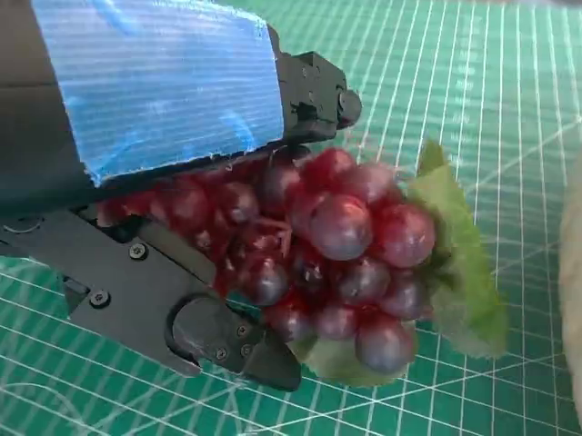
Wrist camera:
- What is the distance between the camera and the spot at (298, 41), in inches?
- It's about 9.8 in away.
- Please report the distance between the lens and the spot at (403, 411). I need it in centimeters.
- It's 11.4 cm away.
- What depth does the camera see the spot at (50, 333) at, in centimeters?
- 13.7 cm from the camera.
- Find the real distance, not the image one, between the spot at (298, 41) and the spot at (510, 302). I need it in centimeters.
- ~21.0 cm
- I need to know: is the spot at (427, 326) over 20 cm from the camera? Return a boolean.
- False
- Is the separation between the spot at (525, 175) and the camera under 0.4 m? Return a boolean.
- True
